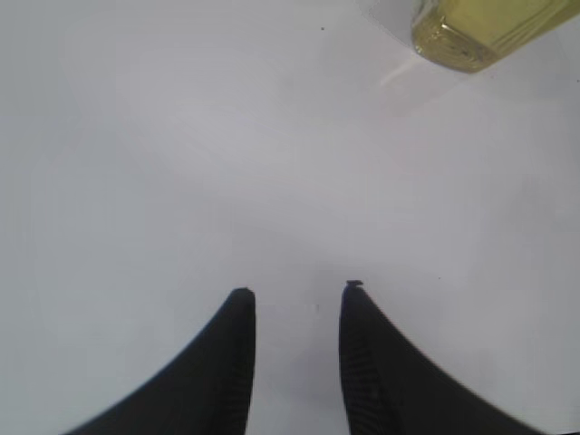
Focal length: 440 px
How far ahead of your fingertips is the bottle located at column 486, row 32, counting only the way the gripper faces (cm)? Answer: 17 cm
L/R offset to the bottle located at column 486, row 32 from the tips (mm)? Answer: Right: 108 mm
